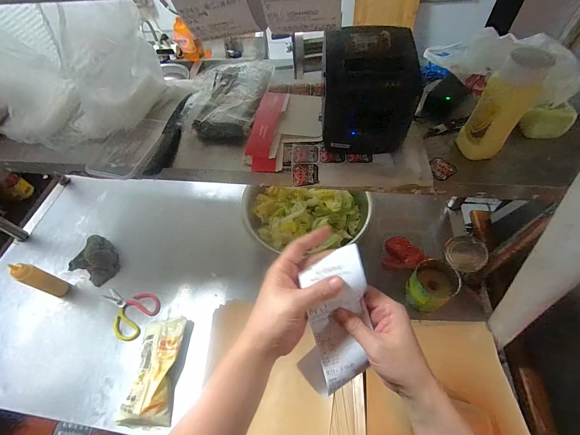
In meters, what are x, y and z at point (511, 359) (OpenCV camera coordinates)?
(0.663, 0.426, 0.839)

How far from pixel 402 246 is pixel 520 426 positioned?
448 mm

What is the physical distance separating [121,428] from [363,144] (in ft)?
2.733

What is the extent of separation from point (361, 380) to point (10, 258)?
112.6 centimetres

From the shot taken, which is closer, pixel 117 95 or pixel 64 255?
pixel 117 95

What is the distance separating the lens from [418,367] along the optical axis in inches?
13.11

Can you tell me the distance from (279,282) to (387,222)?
596 millimetres

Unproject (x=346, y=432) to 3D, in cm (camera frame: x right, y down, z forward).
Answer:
(12.2, 46.3, 60.3)

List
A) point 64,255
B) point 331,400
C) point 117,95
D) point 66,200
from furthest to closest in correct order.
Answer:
point 66,200
point 64,255
point 331,400
point 117,95

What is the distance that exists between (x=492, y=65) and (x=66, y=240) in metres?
1.253

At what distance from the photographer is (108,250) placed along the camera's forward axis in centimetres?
89.0

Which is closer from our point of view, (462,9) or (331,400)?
(331,400)

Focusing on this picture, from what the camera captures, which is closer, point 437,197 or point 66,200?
point 437,197

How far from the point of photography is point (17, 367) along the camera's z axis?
2.458 feet

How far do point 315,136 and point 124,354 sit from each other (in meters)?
0.734

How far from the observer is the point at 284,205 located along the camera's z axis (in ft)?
2.898

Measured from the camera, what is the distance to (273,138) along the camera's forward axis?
51.2 cm

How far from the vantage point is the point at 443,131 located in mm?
508

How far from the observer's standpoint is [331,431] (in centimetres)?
60.5

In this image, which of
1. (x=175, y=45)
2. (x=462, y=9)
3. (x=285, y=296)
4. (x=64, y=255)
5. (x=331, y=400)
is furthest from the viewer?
(x=175, y=45)

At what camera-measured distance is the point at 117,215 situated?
101.5cm

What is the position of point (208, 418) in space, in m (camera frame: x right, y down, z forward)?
(-0.093, 0.230, 0.320)

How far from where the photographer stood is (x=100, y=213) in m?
1.017
